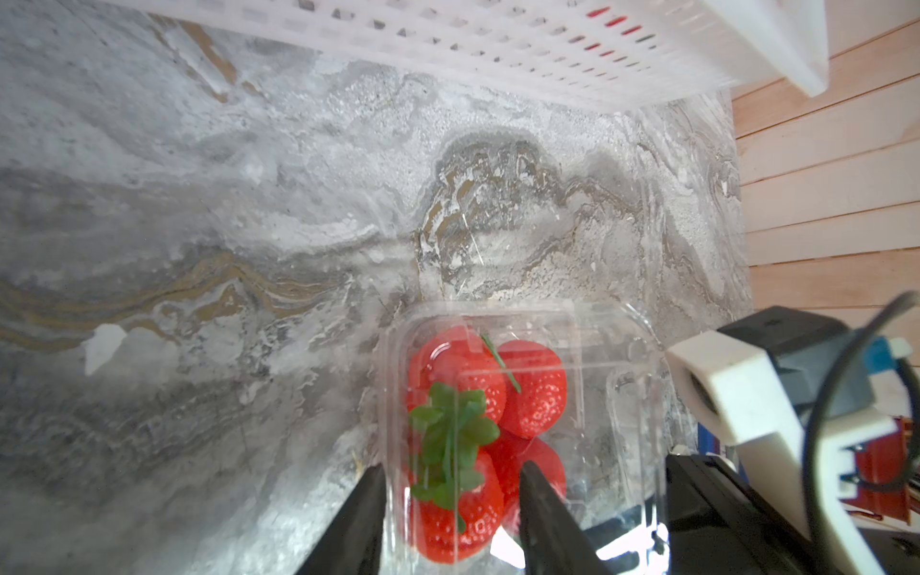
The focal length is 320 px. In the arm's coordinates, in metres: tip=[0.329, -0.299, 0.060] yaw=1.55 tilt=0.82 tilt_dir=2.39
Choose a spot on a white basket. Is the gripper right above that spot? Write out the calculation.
White basket: at (605, 56)
Where the gripper would land: (389, 437)
Gap right in the picture ≈ 0.062 m
Gap up in the picture ≈ 0.141 m
Picture right, in the arm's axes = (cos(yaw), sin(yaw)) = (cos(1.55), sin(1.55)) = (0.021, 1.000)
Picture up, in the arm's axes = (-sin(yaw), cos(yaw)) = (-1.000, 0.021)
Move = gap right × picture right + gap up × picture up = 0.062 × (0.021, 1.000) + 0.141 × (-1.000, 0.021) = (-0.140, 0.065) m
New position = tip + move = (0.329, -0.299) + (-0.140, 0.065) = (0.189, -0.234) m
Distance to move = √((-0.140)² + 0.065²) = 0.154 m
Lined up (within 0.02 m)? 0.154 ≥ 0.02, so no
